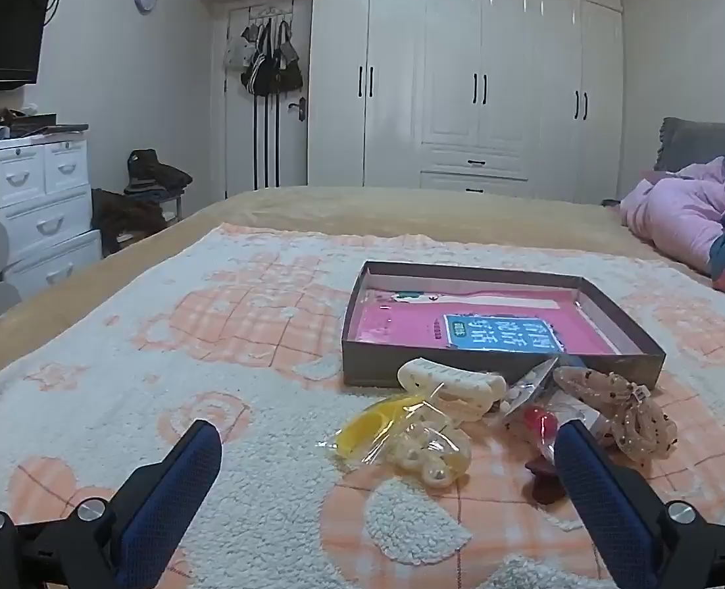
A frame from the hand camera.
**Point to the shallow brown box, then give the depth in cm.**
(386,361), 32 cm

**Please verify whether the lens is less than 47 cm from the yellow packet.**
yes

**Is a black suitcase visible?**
no

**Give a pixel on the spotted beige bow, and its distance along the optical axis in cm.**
(626,415), 22 cm

